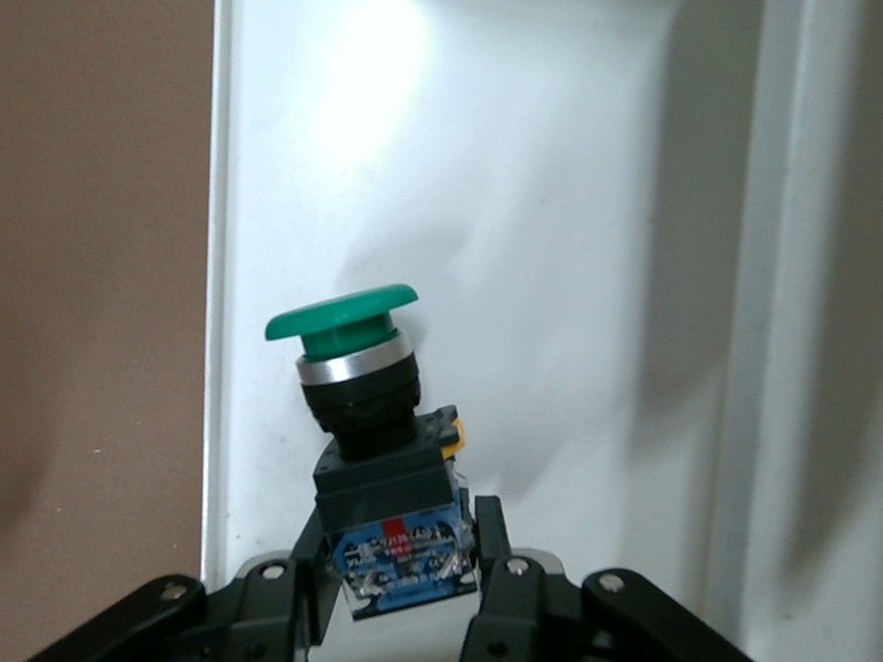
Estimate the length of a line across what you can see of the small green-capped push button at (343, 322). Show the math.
True size ≈ 1.3 cm
Opposite edges: (336, 297), (351, 352)
Apparent size = sqrt((351 - 336)^2 + (352 - 297)^2) = 57 px
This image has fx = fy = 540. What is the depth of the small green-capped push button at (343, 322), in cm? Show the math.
Distance = focal length * true size / apparent size = 540 * 1.3 / 57 = 12.3 cm
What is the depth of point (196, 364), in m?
0.253
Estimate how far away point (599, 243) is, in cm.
19.6
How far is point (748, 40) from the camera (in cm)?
19.5
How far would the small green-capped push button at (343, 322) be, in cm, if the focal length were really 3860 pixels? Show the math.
Distance = focal length * true size / apparent size = 3860 * 1.3 / 57 = 88.0 cm
